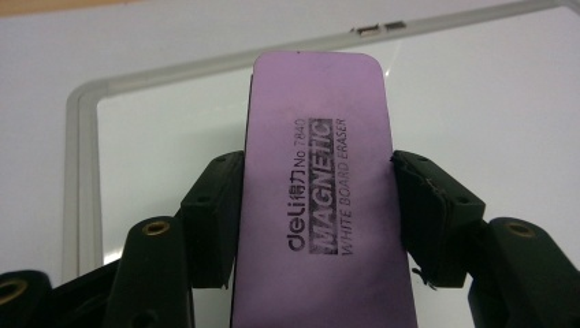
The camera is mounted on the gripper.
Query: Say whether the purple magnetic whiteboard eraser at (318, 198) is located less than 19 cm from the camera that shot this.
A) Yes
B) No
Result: A) Yes
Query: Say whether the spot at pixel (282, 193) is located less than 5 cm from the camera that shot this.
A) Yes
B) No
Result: B) No
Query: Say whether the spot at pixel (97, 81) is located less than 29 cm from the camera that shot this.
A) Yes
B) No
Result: A) Yes
